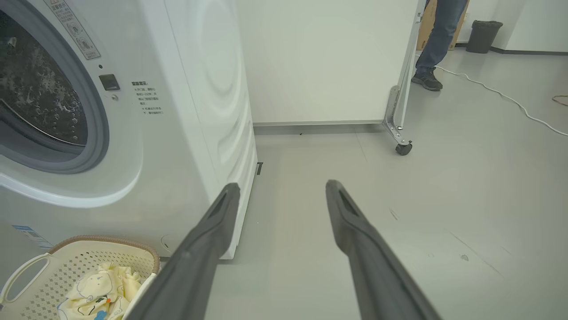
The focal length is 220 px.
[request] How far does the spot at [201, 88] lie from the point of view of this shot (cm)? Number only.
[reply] 36.6
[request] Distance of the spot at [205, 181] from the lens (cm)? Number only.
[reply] 39.0
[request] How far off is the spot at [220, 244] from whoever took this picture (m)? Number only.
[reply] 0.086
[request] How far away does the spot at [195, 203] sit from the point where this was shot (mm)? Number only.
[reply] 419
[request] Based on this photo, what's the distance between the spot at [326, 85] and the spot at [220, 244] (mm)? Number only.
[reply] 923
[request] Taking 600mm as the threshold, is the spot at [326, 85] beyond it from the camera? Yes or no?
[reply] Yes
